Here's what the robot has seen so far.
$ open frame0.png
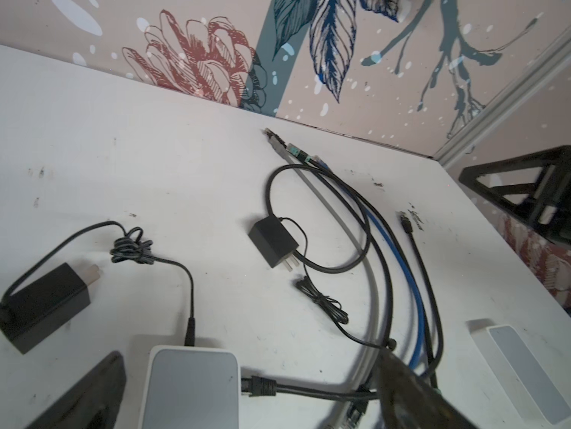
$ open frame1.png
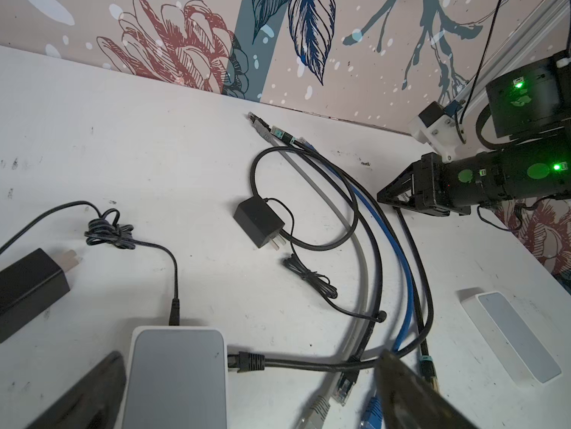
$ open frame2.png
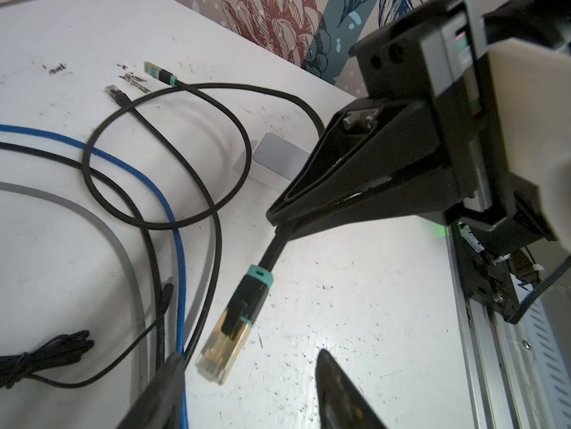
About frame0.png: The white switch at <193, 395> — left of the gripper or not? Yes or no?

Yes.

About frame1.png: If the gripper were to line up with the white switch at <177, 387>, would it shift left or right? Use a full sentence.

The white switch at <177, 387> is positioned to the gripper's left.

